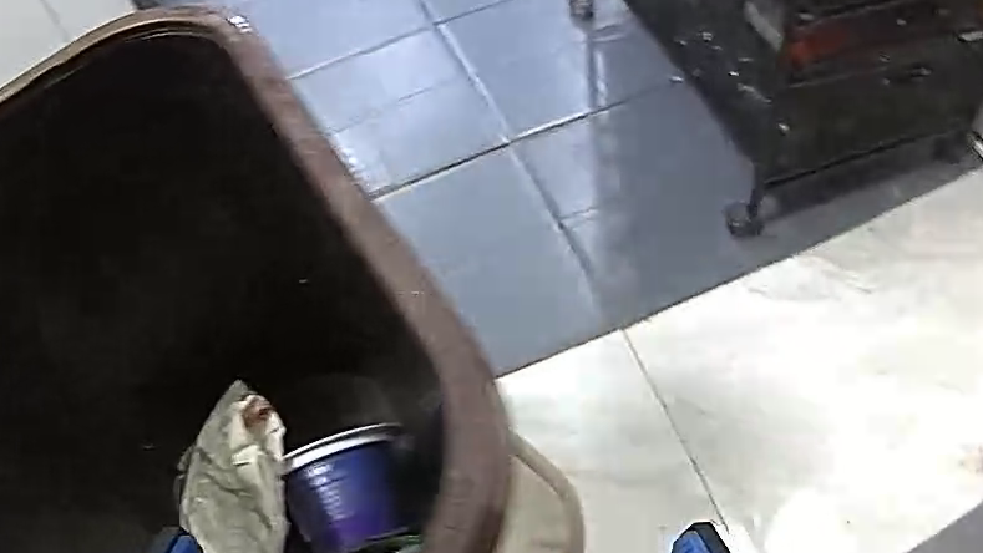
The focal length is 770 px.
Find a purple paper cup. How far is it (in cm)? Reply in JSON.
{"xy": [345, 507], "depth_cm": 43.2}
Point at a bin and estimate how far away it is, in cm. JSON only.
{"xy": [137, 232], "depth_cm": 39.0}
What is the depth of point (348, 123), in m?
1.02
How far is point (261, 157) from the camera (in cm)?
35.1
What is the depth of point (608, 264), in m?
0.83
